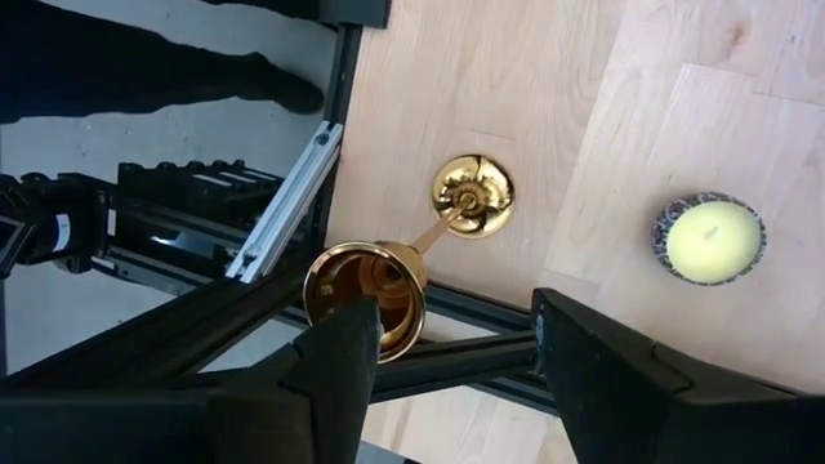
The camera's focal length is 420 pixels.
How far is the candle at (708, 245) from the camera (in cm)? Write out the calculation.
Real size ~ 6.0 cm
Edges: (708, 193), (708, 284)
Apparent size = 284 - 193 = 91 px
Distance = focal length * real size / apparent size = 420 * 6.0 / 91 = 27.7 cm
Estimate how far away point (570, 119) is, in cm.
30.8
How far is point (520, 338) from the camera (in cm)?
28.4
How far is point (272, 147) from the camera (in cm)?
100.7
